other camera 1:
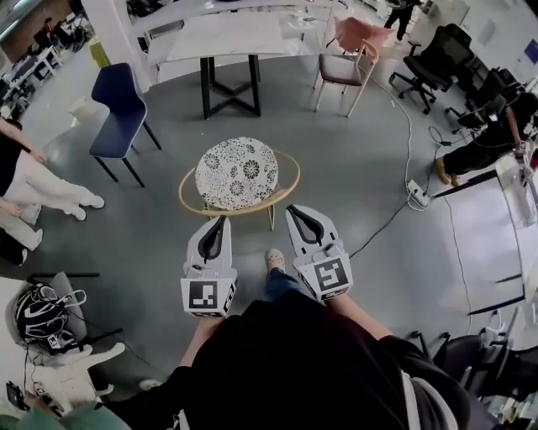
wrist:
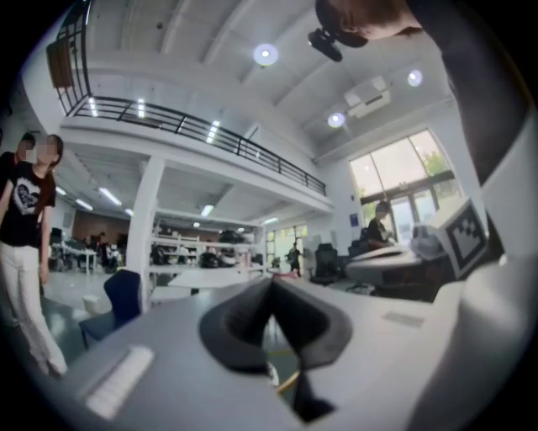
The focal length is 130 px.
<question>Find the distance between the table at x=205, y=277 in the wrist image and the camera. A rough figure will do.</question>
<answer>About 1.2m.</answer>
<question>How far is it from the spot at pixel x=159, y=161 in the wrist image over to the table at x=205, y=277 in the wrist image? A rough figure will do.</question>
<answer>About 1.7m.</answer>
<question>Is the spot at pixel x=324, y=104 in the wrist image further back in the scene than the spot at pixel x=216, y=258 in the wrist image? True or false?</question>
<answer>True.</answer>
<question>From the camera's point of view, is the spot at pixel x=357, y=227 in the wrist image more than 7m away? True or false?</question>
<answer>False.</answer>
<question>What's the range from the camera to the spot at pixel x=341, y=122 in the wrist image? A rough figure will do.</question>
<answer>About 3.2m.</answer>
